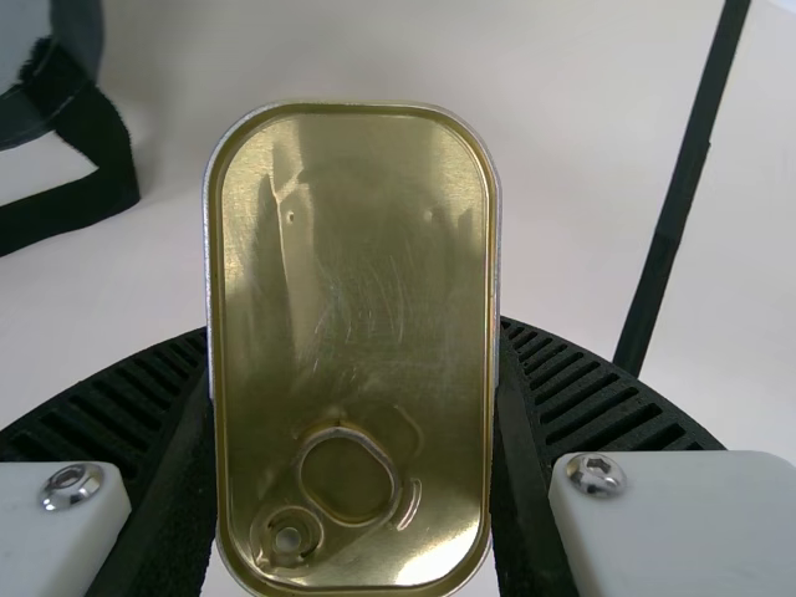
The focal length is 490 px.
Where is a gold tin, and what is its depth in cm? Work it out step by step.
Position in the image: (352, 214)
Opposite edges: (210, 350), (495, 350)
Span in the image = 495 - 210 = 285 px
True span ≈ 5.1 cm
Distance = focal length * true span / span in the image = 490 * 5.1 / 285 = 8.8 cm
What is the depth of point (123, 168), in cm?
24.1
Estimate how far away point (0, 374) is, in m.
0.243
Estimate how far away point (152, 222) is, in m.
0.261
